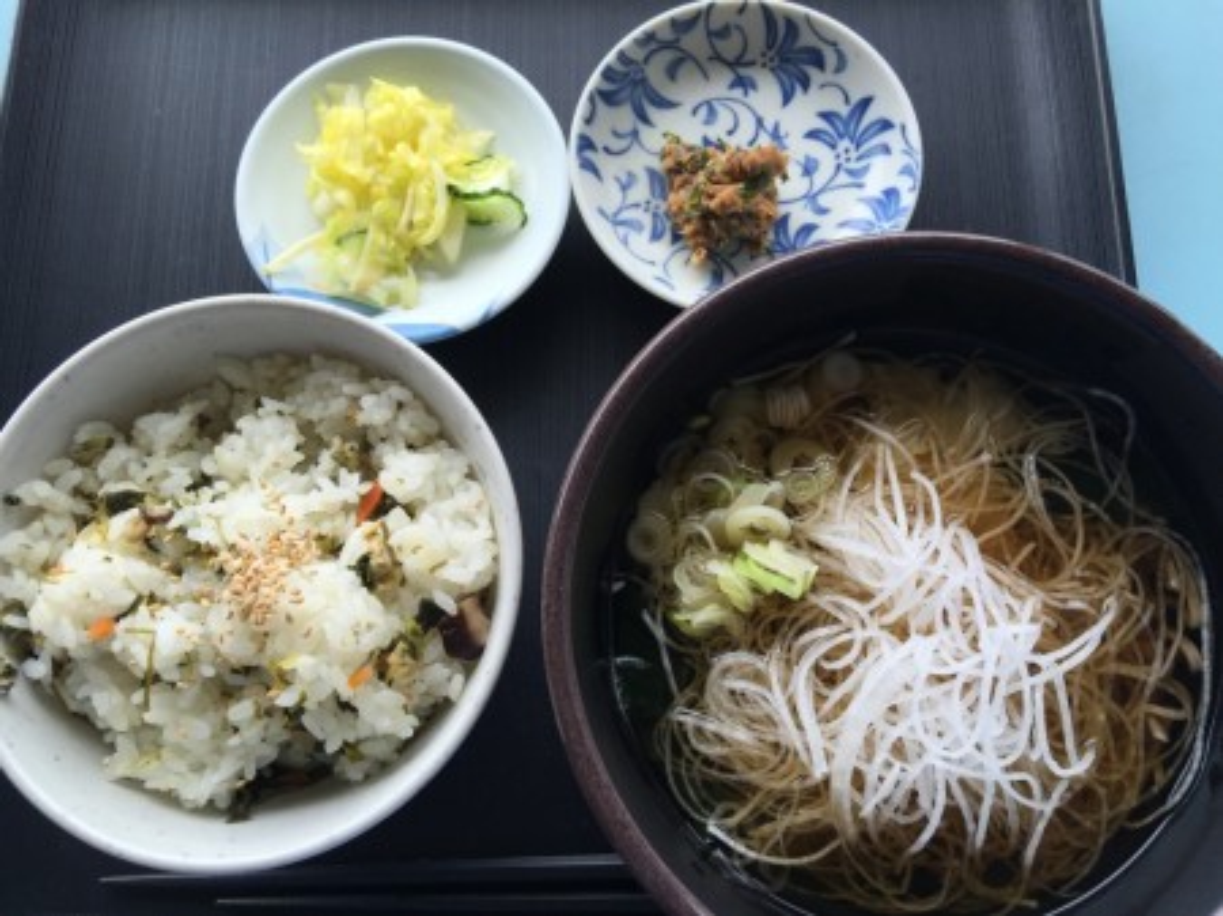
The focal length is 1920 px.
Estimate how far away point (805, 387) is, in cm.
49.6
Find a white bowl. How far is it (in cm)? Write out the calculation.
Position in the image: (476, 112)
Opposite edges: (240, 161), (566, 194)
Apparent size = √((566 - 240)² + (194 - 161)²) = 328 px
Actual size ≈ 9.4 cm
Distance = focal length × actual size / apparent size = 1920 × 9.4 / 328 = 55.0 cm
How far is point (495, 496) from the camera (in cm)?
47.6
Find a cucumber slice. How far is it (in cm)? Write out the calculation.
Position in the image: (493, 207)
Opposite edges: (452, 194), (525, 216)
Apparent size = √((525 - 452)² + (216 - 194)²) = 76 px
Actual size ≈ 2.2 cm
Distance = focal length × actual size / apparent size = 1920 × 2.2 / 76 = 55.6 cm
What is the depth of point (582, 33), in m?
0.571
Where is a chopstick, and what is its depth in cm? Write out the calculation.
Position in the image: (417, 887)
Opposite edges: (101, 882), (634, 887)
Apparent size = √((634 - 101)² + (887 - 882)²) = 533 px
Actual size ≈ 13.8 cm
Distance = focal length × actual size / apparent size = 1920 × 13.8 / 533 = 49.7 cm
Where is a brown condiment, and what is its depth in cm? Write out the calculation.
Position in the image: (721, 194)
Opposite edges: (664, 169), (775, 216)
Apparent size = √((775 - 664)² + (216 - 169)²) = 121 px
Actual size ≈ 3.4 cm
Distance = focal length × actual size / apparent size = 1920 × 3.4 / 121 = 54.0 cm
